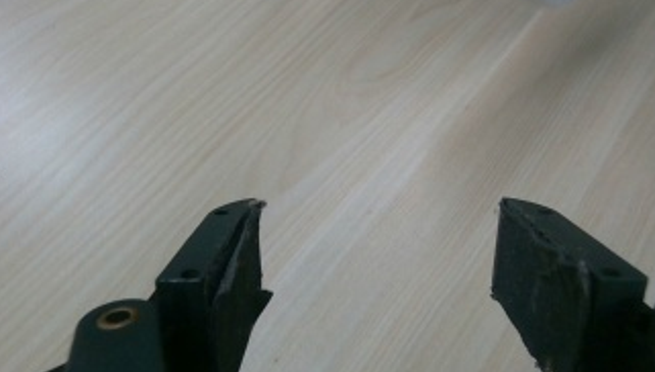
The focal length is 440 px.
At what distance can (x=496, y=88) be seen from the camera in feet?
0.876

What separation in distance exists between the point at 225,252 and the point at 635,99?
272 mm

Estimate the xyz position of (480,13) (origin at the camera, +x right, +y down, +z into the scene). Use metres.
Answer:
(0.105, -0.118, 0.301)

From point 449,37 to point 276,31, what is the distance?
0.117 m

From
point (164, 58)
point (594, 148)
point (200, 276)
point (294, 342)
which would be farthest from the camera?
point (164, 58)

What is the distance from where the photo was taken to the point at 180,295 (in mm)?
70

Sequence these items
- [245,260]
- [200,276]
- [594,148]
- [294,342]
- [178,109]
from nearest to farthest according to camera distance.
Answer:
[200,276], [245,260], [294,342], [594,148], [178,109]

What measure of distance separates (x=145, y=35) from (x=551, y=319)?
1.052 ft

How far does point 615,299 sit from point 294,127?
21.5 centimetres

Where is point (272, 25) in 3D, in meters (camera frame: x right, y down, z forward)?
(-0.038, -0.111, 0.312)

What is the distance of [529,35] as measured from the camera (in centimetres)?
28.7

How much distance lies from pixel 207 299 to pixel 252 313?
0.026 m

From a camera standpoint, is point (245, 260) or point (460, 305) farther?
point (460, 305)

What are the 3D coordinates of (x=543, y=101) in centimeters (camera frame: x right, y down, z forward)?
(12.9, -5.0, 25.9)

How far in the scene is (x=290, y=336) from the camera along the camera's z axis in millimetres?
205

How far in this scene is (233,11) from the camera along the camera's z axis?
323mm

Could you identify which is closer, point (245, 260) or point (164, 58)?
point (245, 260)

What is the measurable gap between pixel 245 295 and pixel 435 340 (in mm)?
134

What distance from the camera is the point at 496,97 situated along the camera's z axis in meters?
0.264

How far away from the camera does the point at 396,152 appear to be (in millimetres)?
251

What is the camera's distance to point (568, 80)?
26.6cm

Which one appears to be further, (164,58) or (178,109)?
(164,58)

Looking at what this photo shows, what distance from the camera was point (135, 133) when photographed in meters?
0.273
